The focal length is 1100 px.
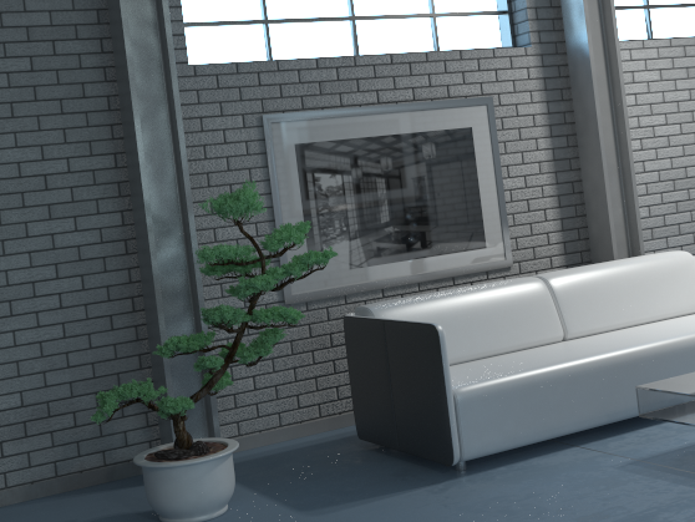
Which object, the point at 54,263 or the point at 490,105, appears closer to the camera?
the point at 54,263

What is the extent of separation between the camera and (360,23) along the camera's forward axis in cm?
632

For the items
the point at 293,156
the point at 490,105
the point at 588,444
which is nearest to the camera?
the point at 588,444

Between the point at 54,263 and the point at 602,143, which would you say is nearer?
the point at 54,263

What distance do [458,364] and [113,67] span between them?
224 cm

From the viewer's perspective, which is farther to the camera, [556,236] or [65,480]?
[556,236]

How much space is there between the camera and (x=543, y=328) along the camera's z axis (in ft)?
18.5

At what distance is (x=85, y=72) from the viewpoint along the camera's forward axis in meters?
5.38

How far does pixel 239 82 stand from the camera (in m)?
5.76

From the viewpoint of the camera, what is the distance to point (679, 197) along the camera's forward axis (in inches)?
283

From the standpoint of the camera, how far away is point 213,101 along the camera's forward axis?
5.69 metres

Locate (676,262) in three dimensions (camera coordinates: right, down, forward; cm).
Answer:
(183, 0, 618)

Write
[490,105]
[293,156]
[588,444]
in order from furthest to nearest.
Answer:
[490,105], [293,156], [588,444]

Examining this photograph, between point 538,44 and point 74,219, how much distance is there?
3.03m

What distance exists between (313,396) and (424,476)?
1245 mm

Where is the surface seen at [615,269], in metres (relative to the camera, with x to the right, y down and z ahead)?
(1.45, 0.04, 5.99)

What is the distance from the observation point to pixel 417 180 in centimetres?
624

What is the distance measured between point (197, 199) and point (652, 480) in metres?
2.61

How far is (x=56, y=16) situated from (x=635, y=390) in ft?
10.8

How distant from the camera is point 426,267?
20.6 feet

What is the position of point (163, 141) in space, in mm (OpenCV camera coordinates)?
(-894, -582, 5339)

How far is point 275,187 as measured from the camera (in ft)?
19.1

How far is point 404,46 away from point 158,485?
3109mm
